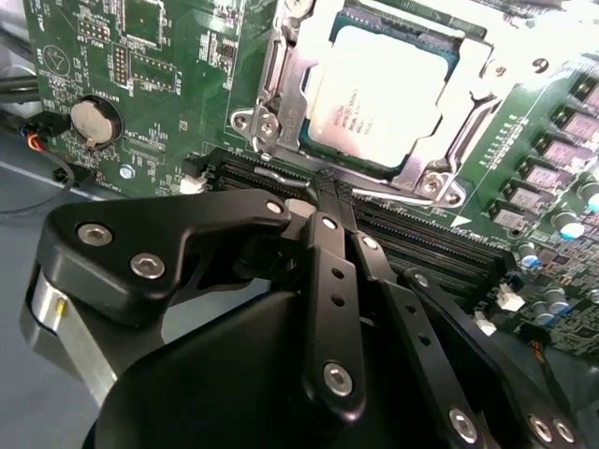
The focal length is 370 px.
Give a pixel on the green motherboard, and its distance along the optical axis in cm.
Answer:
(169,84), 15.3 cm

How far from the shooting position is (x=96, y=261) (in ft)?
0.22

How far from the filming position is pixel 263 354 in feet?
0.23

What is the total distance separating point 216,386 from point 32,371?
10.2 cm

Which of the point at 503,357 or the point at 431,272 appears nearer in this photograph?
the point at 503,357

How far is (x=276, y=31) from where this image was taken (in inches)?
5.02

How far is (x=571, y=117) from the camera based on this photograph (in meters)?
0.12

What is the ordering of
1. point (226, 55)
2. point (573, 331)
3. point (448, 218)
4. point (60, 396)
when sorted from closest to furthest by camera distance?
point (60, 396) → point (226, 55) → point (448, 218) → point (573, 331)

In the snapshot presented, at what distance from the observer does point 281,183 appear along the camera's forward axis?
0.16m

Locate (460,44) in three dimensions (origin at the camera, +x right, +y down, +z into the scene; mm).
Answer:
(52, -57, 117)

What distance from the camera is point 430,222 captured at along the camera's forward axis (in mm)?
164

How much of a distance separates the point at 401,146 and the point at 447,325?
68 mm

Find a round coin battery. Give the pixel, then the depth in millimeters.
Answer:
(96, 123), 165 millimeters

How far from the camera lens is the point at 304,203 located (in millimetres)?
134

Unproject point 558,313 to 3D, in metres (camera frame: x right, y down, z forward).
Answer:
(0.121, 0.042, 0.170)

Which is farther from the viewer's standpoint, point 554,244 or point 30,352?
point 554,244

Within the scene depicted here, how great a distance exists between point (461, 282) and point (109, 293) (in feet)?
0.51

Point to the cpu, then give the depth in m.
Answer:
(379, 98), 0.130 m

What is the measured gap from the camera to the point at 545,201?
0.480 ft

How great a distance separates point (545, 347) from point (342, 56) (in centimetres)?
17.5
